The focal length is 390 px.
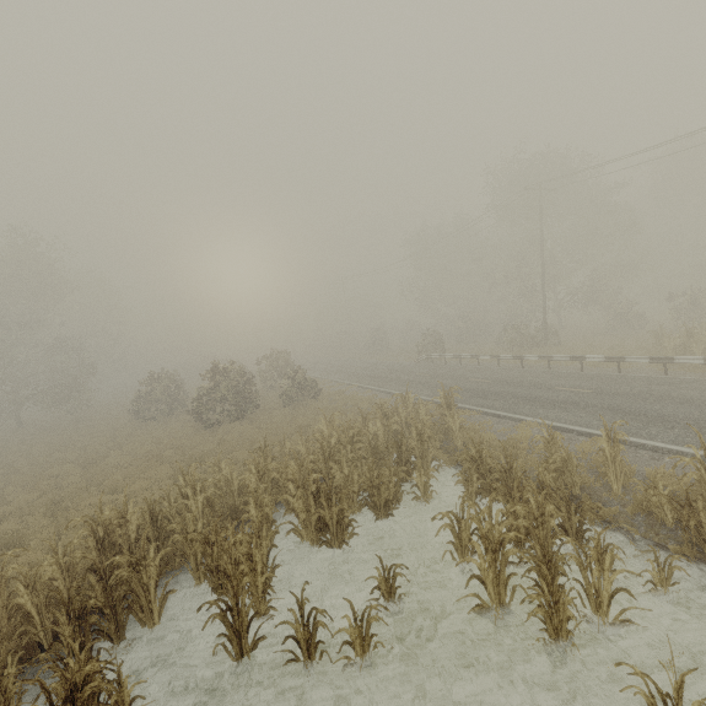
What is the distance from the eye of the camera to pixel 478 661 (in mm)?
5904

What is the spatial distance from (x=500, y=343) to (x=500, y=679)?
3181 cm

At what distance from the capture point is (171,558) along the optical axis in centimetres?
897

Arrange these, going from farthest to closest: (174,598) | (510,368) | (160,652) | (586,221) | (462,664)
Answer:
1. (586,221)
2. (510,368)
3. (174,598)
4. (160,652)
5. (462,664)

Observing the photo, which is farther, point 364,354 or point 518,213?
point 364,354

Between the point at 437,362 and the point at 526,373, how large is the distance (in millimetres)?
12445

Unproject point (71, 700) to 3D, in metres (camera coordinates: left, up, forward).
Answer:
(3.47, -4.30, 4.93)

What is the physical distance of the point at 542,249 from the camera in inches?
1128

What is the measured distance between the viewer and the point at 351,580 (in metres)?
8.07

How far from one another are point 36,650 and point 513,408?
14.9m

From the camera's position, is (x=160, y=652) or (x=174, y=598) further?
(x=174, y=598)

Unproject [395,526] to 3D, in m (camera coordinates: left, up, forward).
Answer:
(-1.09, -4.34, 9.75)

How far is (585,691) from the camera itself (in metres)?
5.14

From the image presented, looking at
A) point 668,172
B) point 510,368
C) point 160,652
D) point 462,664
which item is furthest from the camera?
point 668,172

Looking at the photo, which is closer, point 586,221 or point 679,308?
point 679,308

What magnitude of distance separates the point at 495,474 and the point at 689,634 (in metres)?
3.96

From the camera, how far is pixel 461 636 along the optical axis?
640 cm

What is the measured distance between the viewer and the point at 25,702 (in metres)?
5.65

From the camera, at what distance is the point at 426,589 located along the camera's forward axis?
7528 mm
